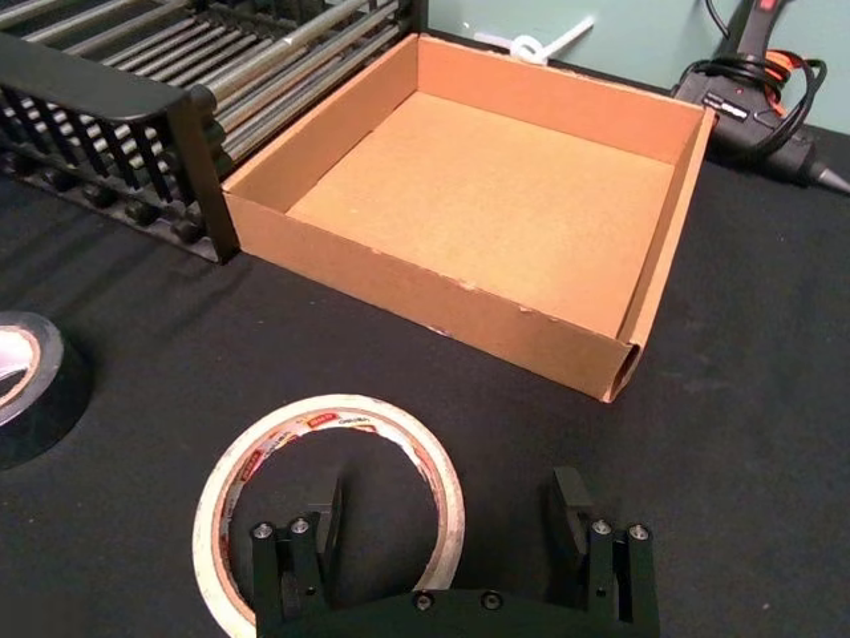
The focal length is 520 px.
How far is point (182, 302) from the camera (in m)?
0.251
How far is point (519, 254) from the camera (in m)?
0.276
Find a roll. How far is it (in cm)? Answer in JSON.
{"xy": [45, 378], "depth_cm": 19.4}
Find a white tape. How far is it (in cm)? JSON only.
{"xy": [287, 424], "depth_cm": 20.2}
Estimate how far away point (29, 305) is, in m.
0.248
